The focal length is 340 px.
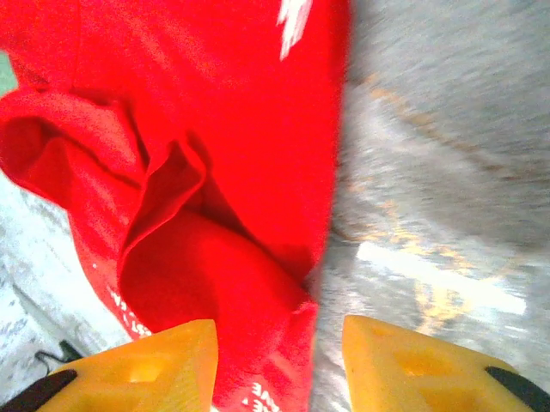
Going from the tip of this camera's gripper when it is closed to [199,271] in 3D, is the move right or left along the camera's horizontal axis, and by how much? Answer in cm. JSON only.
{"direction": "left", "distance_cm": 3.3}

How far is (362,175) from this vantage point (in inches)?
4.35

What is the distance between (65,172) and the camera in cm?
19.8

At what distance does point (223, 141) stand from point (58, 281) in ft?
1.393

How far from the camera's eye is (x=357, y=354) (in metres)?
0.080

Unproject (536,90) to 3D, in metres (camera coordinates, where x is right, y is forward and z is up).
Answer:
(0.059, 0.076, 0.026)

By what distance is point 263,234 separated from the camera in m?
0.132

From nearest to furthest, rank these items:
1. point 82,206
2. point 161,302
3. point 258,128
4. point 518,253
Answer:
point 518,253 < point 258,128 < point 161,302 < point 82,206

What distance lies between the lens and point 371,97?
98mm

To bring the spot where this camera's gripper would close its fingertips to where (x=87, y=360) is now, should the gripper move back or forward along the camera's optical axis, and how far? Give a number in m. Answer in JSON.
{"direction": "back", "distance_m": 0.026}

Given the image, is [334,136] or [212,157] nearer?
[334,136]

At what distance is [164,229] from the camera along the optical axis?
0.486 feet

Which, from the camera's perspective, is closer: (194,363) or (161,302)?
(194,363)

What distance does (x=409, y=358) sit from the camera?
71 millimetres

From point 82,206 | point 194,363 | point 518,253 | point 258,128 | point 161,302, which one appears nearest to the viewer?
point 194,363

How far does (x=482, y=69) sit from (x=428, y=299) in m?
0.074

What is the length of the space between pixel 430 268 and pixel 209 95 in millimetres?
95

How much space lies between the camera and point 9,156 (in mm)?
196

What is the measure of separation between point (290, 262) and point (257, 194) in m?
0.030

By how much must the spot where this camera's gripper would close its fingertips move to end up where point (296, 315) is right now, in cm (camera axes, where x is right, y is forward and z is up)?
(0.7, 3.6, -0.7)

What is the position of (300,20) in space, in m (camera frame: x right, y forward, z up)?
(0.006, 0.088, 0.049)

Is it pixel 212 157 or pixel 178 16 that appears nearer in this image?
pixel 178 16

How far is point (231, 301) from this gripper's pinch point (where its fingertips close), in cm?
4.3

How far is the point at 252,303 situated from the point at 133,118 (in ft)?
0.311

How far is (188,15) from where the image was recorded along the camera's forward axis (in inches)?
4.20

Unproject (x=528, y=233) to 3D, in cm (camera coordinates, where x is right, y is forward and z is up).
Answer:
(6.7, 8.9, -0.7)

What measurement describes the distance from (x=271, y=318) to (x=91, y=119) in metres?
0.123
